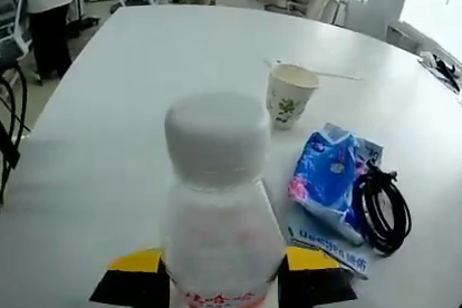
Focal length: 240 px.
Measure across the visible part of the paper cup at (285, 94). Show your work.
Real size ≈ 5.8 cm
Opposite edges: (268, 84), (305, 106)
Size in the image = sqrt((305 - 268)^2 + (106 - 84)^2) = 43 px
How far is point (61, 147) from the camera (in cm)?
26.5
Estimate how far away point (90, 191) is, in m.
0.230
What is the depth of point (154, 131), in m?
0.308
